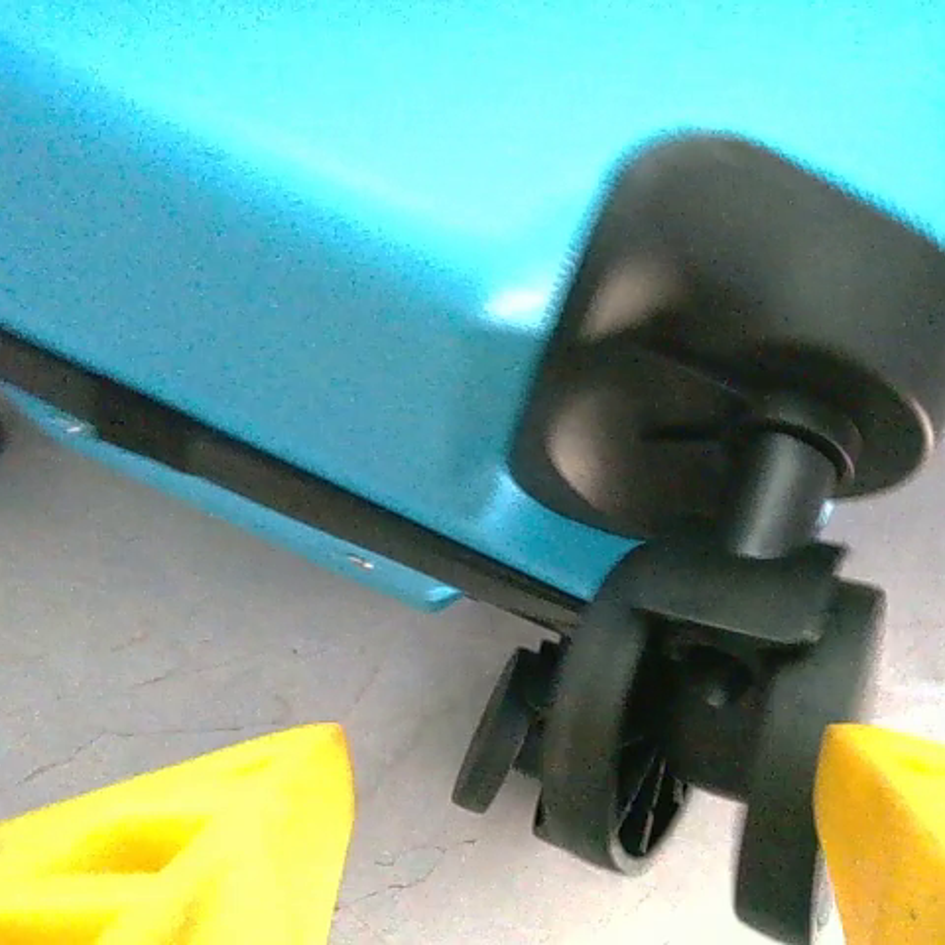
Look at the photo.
EE-frame delta to the black wheel at pixel (611, 806): right by 0.004m, down by 0.031m, forward by 0.021m
